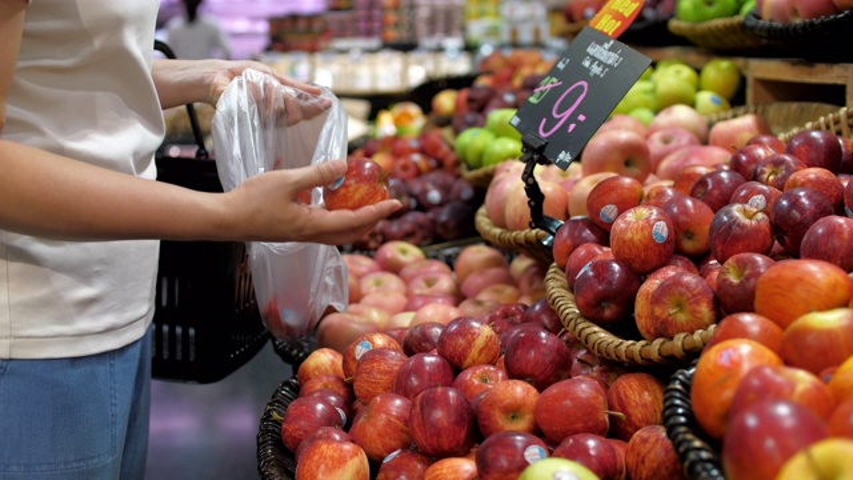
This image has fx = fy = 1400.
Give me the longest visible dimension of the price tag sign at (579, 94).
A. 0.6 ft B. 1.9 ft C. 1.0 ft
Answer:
A
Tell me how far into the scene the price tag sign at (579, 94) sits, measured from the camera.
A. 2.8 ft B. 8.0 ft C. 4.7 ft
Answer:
C
